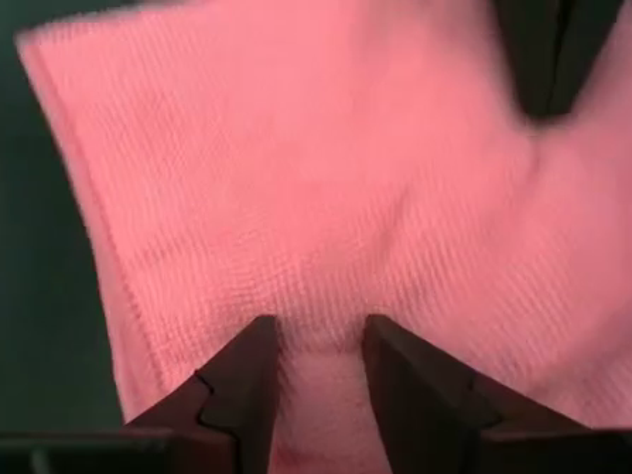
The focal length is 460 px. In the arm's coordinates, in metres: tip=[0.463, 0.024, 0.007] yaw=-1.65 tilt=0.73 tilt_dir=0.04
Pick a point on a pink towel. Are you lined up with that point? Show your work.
Pink towel: at (323, 184)
Where the gripper would land if lowered vertically: (323, 339)
Gap right in the image ≈ 0.001 m
Gap up in the image ≈ 0.039 m
Image right, in the arm's axes = (cos(yaw), sin(yaw)) = (cos(-1.65), sin(-1.65)) = (-0.079, -0.997)
Image up, in the arm's axes = (-sin(yaw), cos(yaw)) = (0.997, -0.079)
Move = gap right × image right + gap up × image up = 0.001 × (-0.079, -0.997) + 0.039 × (0.997, -0.079) = (0.039, -0.004) m
Target = tip + move = (0.463, 0.024) + (0.039, -0.004) = (0.502, 0.020) m
Length of the move = √(0.039² + (-0.004)²) = 0.039 m
Lined up (within 0.02 m)? 0.039 ≥ 0.02, so no
